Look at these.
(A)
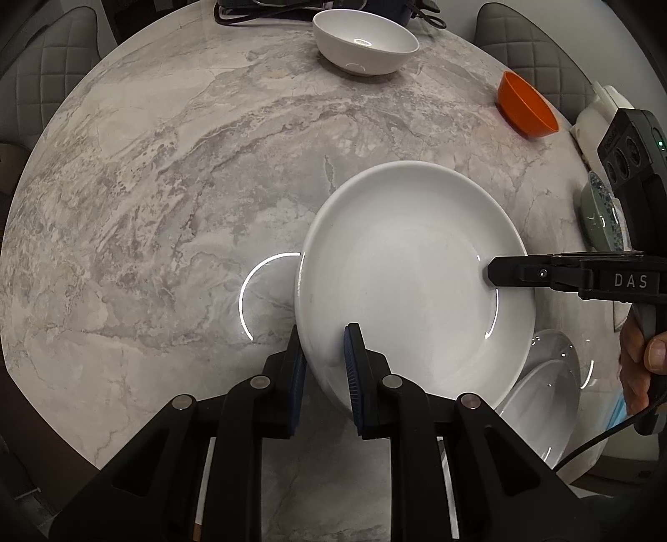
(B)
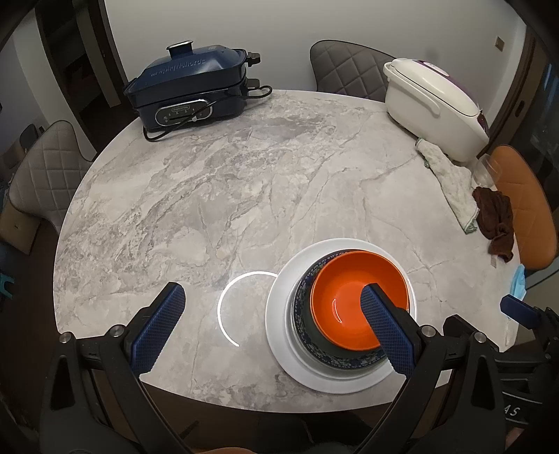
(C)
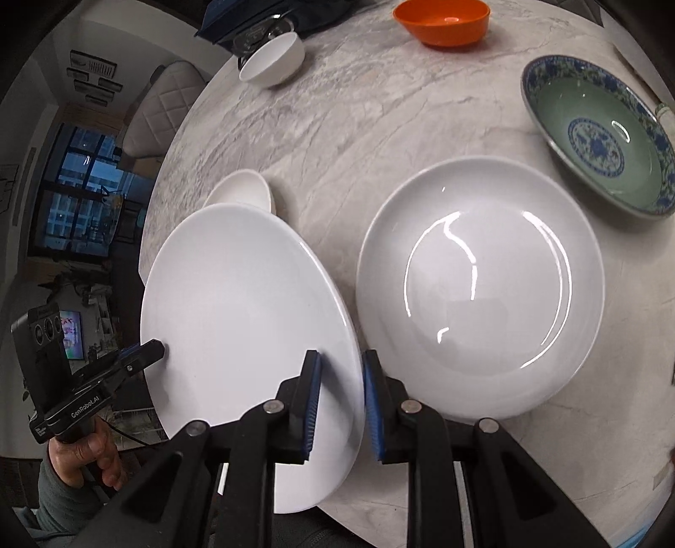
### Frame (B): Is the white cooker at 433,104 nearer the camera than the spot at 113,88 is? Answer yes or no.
Yes

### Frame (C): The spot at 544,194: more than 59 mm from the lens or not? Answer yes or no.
Yes

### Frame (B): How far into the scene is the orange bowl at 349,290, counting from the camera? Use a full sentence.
The orange bowl at 349,290 is at a depth of 244 mm.

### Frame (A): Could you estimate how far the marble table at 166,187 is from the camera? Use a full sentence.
The z-distance from the camera to the marble table at 166,187 is 161 mm.

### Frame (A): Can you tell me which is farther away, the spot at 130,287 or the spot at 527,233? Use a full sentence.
From the camera's viewpoint, the farther of the spot at 130,287 and the spot at 527,233 is the spot at 527,233.

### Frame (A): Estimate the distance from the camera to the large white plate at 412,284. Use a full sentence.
Looking through the camera, the large white plate at 412,284 is about 140 mm away.

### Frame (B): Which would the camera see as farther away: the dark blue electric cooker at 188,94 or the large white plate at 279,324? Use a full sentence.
Comparing the large white plate at 279,324 and the dark blue electric cooker at 188,94, the more distant object is the dark blue electric cooker.

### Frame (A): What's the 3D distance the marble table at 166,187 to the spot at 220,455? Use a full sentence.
The straight-line distance between the marble table at 166,187 and the spot at 220,455 is 182 mm.

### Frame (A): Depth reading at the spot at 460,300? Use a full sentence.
The spot at 460,300 is at a depth of 143 mm.

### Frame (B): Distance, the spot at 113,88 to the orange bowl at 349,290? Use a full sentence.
The distance of the spot at 113,88 from the orange bowl at 349,290 is about 3660 mm.

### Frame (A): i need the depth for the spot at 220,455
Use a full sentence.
The spot at 220,455 has a depth from the camera of 46 mm.

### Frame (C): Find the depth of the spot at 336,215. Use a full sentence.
The depth at the spot at 336,215 is 223 mm.

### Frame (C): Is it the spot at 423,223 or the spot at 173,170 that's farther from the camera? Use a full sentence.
Checking the spot at 423,223 against the spot at 173,170, the farther from the camera turns out to be the spot at 173,170.

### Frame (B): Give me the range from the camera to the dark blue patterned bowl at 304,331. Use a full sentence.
Relative to the camera, the dark blue patterned bowl at 304,331 sits at a depth of 218 mm.

